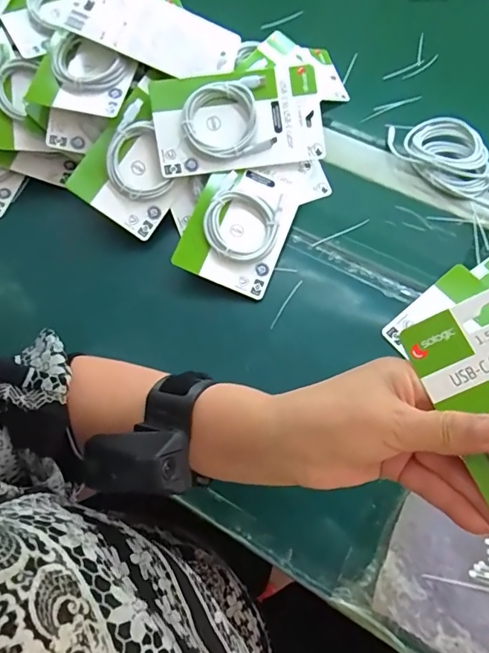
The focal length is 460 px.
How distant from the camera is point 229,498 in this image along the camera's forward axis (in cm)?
40.1

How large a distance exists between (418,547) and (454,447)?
18.5 centimetres

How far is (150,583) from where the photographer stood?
0.890 ft

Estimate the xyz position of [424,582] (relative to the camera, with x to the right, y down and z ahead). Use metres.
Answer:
(0.142, 0.202, 0.362)

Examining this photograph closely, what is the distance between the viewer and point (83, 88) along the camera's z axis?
0.489 metres

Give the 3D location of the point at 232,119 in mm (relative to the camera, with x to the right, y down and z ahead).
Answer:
(-13, -226, 501)

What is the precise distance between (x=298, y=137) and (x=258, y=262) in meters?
0.152

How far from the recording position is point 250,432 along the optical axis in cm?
25.9

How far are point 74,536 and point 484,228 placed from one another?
49.6 centimetres

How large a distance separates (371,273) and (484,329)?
0.792 feet

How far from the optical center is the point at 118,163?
498 millimetres

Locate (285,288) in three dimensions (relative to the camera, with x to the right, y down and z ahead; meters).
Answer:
(0.043, -0.039, 0.483)

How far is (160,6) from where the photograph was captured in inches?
20.17

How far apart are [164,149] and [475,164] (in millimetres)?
352

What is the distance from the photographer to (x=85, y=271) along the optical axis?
0.553 m

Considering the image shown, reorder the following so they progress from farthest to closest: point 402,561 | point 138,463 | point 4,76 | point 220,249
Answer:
point 4,76 → point 220,249 → point 402,561 → point 138,463

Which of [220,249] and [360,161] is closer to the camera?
[220,249]

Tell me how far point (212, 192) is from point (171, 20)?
0.201 m

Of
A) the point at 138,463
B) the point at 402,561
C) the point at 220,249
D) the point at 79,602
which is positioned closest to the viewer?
the point at 79,602

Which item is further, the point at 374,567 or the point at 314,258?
the point at 314,258

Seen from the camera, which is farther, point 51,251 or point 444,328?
point 51,251

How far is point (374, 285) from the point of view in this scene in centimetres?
48.2

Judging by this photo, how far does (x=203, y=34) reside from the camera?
520mm
